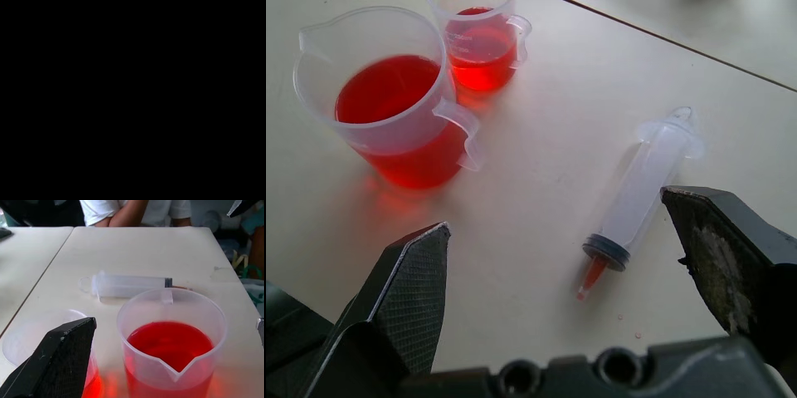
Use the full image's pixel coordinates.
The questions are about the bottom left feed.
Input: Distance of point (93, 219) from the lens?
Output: 88.2 cm
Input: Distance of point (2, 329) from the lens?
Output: 34.3 cm
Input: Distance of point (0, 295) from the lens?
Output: 41.6 cm
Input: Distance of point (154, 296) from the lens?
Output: 23.8 cm
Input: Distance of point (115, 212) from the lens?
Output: 86.2 cm
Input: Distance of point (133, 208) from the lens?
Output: 82.5 cm
